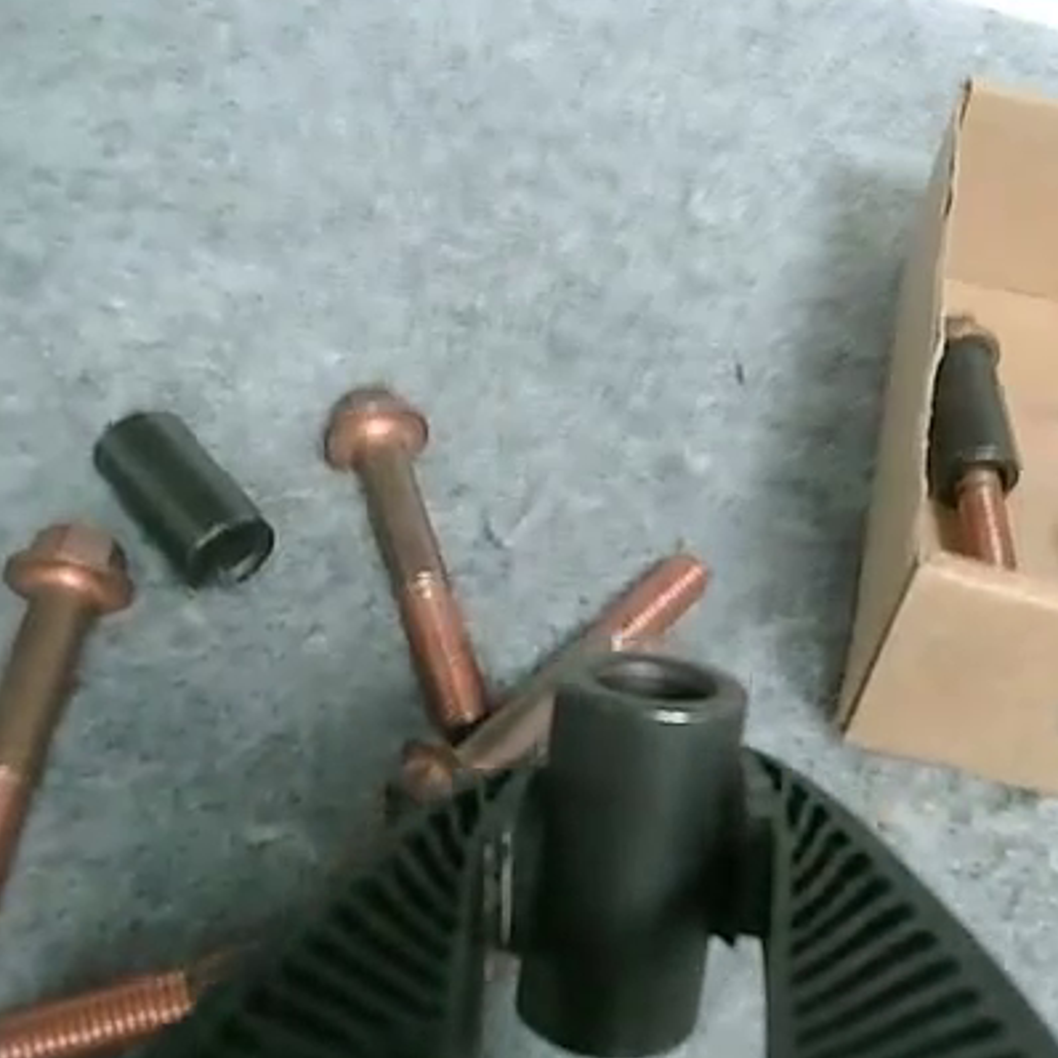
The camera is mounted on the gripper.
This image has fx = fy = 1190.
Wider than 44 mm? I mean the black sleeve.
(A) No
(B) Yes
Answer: A
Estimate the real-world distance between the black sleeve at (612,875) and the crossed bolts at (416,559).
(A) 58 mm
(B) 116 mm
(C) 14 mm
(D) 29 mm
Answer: B
